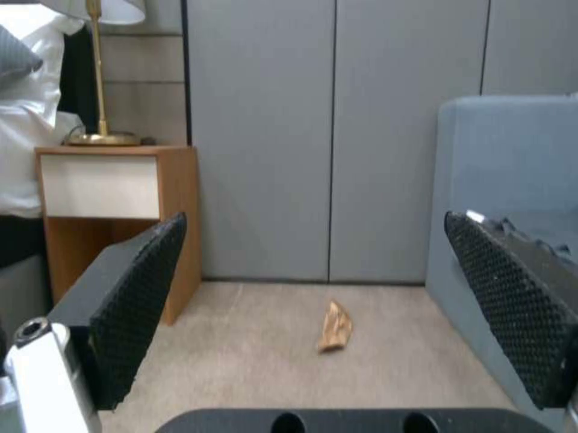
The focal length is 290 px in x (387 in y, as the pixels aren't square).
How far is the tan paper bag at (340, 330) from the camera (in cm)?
96.7
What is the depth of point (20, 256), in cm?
83.3
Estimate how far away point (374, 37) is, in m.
1.035
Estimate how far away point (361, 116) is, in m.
1.099
